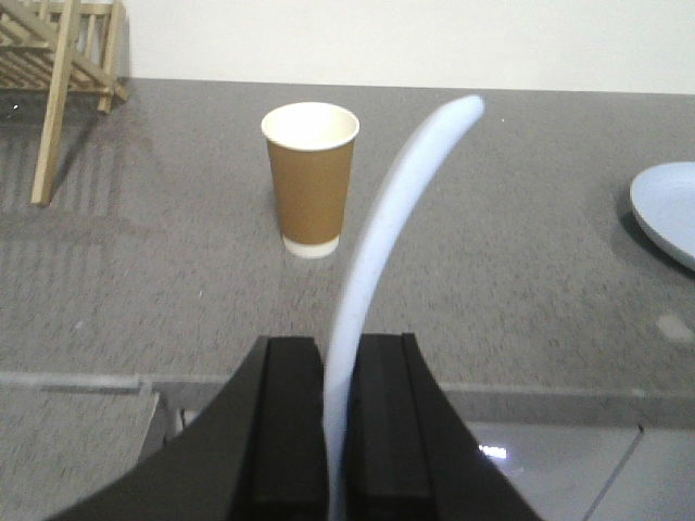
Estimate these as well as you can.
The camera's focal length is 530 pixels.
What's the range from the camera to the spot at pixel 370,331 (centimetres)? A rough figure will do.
46 cm, roughly.
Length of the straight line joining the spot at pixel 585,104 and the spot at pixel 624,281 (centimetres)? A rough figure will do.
Roughly 43 cm in a straight line.
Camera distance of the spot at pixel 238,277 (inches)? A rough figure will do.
Roughly 20 in from the viewpoint.
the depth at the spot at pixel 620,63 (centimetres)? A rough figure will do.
Roughly 87 cm.
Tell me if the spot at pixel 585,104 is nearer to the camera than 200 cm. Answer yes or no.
yes
